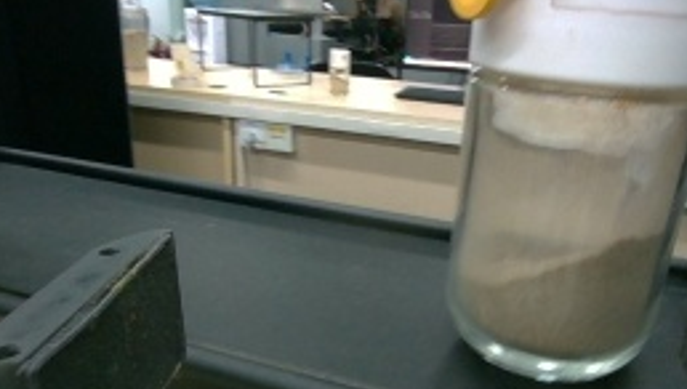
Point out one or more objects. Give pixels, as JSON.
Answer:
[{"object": "beige jar", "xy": [568, 243]}]

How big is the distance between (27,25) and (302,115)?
633 mm

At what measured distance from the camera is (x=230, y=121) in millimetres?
1618

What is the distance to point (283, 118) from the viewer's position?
61.11 inches

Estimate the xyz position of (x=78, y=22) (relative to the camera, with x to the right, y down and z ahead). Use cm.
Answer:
(-54.1, -35.2, 123.0)

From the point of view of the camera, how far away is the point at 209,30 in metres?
2.442

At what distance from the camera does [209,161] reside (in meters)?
1.687

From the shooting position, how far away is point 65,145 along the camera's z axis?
1.323 meters

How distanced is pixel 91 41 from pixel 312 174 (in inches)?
24.72

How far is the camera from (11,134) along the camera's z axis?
1.304 metres

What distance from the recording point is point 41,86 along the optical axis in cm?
128.9

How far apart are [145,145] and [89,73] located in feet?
1.624

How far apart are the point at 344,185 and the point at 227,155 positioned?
34.6 cm

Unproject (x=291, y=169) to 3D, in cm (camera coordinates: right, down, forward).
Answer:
(-14.2, -6.9, 163.1)

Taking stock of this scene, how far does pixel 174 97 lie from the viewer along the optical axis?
5.395ft
